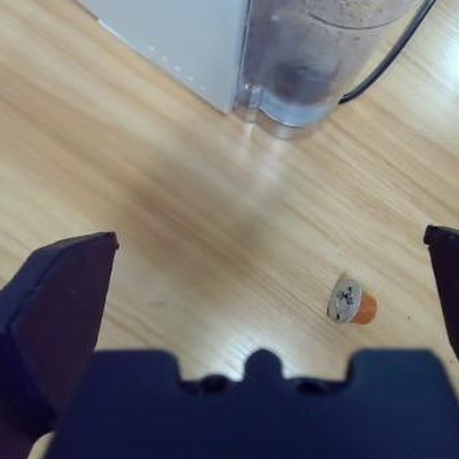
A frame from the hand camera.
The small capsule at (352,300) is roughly 3.8 cm across.
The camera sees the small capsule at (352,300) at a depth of 32.2 cm.
